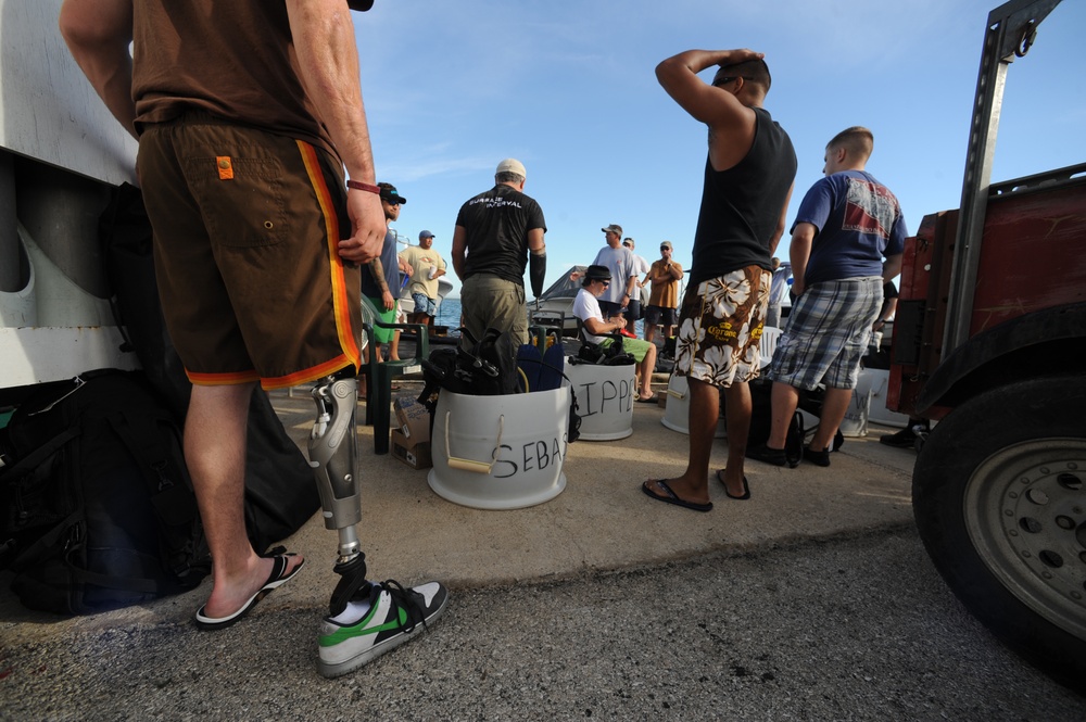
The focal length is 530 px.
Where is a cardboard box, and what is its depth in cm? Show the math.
Location: (412, 433)
Edges: (406, 396), (416, 468)
Size in the image = sqrt((416 - 406)^2 + (468 - 396)^2) = 73 px
Physical size: about 28.1 cm
Distance = focal length * physical size / size in the image = 530 * 28.1 / 73 = 204.0 cm
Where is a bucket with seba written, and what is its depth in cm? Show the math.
Location: (500, 448)
Edges: (433, 463), (566, 433)
Size in the image = sqrt((566 - 433)^2 + (463 - 433)^2) = 136 px
Physical size: about 44.1 cm
Distance = focal length * physical size / size in the image = 530 * 44.1 / 136 = 171.9 cm
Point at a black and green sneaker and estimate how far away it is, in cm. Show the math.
Location: (377, 624)
Edges: (319, 658), (443, 586)
Size in the image = sqrt((443 - 319)^2 + (658 - 586)^2) = 143 px
Physical size: about 29.1 cm
Distance = focal length * physical size / size in the image = 530 * 29.1 / 143 = 107.9 cm
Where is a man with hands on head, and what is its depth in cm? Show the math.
Location: (727, 257)
Edges: (710, 508), (743, 49)
Size in the image = sqrt((743 - 710)^2 + (508 - 49)^2) = 460 px
Physical size: about 150.1 cm
Distance = focal length * physical size / size in the image = 530 * 150.1 / 460 = 172.9 cm
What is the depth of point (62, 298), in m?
1.33
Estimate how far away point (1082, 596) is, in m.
1.07
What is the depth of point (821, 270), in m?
2.22
